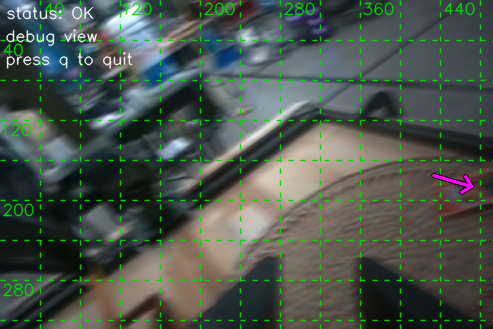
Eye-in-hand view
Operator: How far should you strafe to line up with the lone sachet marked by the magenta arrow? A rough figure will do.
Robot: 19 cm right
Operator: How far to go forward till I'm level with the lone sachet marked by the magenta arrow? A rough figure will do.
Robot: 33 cm
